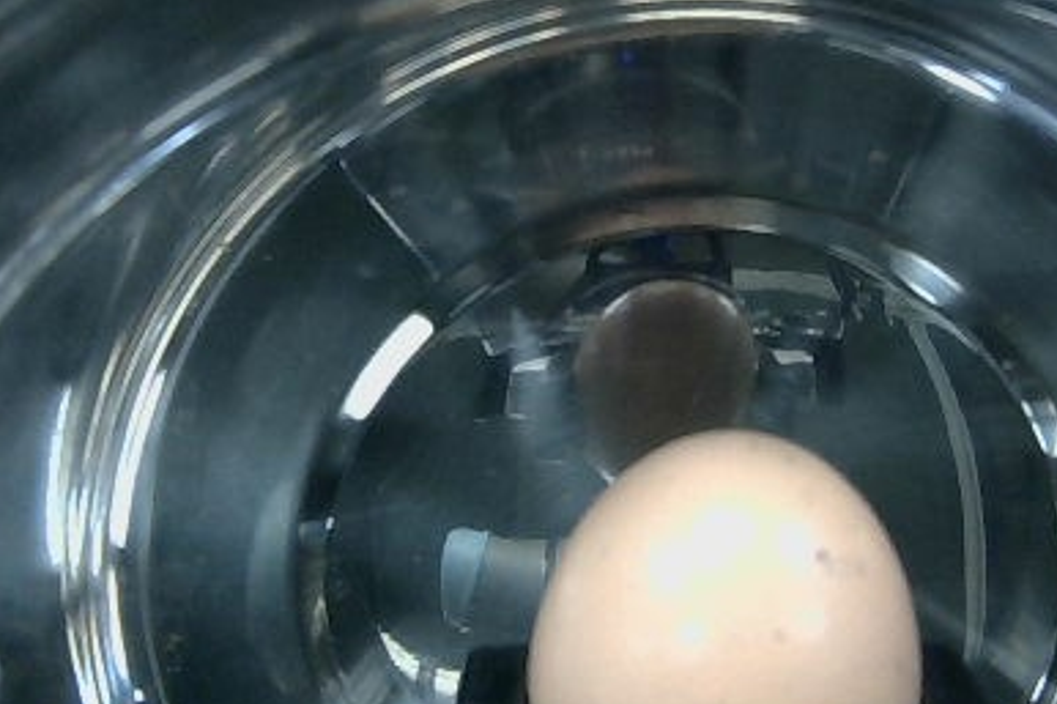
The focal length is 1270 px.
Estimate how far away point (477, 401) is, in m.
0.217
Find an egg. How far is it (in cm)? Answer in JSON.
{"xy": [724, 664], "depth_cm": 12.1}
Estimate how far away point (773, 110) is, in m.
0.193
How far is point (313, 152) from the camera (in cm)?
18.7
